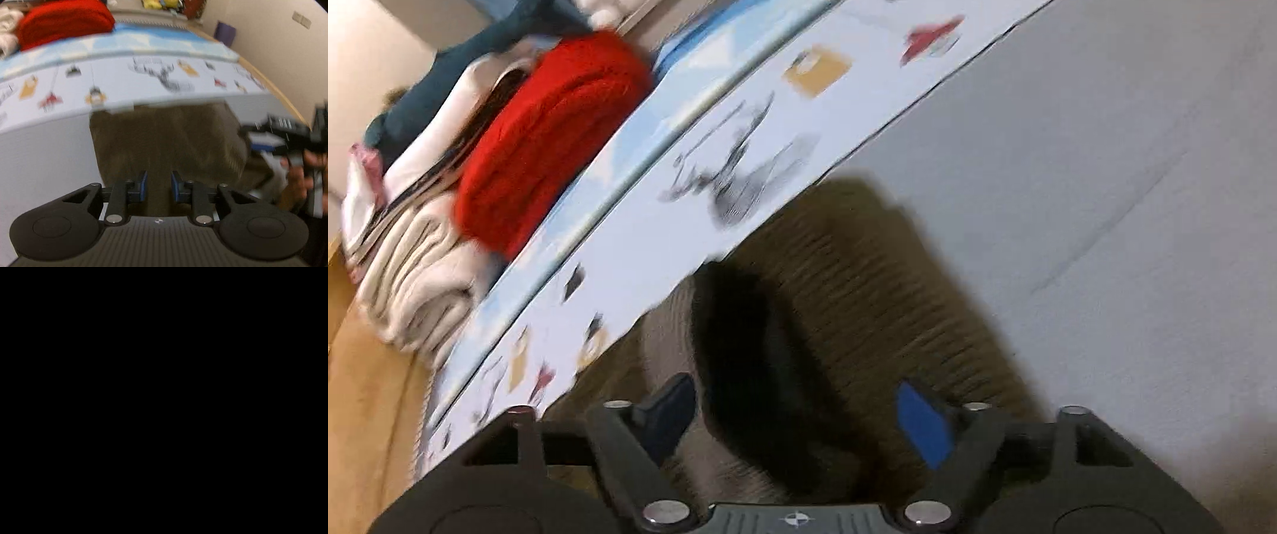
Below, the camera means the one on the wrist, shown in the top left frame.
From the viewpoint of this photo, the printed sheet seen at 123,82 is 421 millimeters away.
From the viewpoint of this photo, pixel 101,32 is 653 millimeters away.
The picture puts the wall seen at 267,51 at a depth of 935 millimeters.
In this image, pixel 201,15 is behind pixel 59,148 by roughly 923 millimeters.
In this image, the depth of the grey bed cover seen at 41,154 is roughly 227 millimeters.
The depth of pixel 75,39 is 587 millimeters.
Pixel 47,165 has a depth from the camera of 218 millimeters.
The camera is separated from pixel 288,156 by 227 millimeters.
